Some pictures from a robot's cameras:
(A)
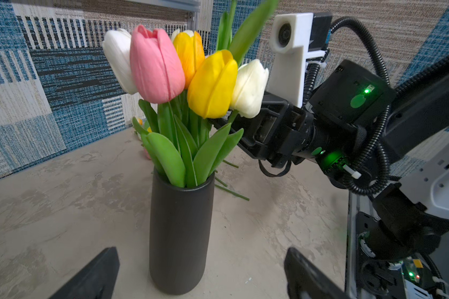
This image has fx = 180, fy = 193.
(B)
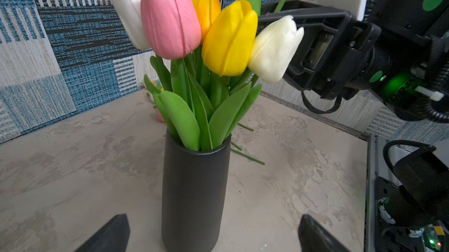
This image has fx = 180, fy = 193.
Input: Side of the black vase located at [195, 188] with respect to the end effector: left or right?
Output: left
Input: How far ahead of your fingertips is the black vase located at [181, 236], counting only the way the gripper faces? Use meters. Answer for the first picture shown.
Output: 0.087
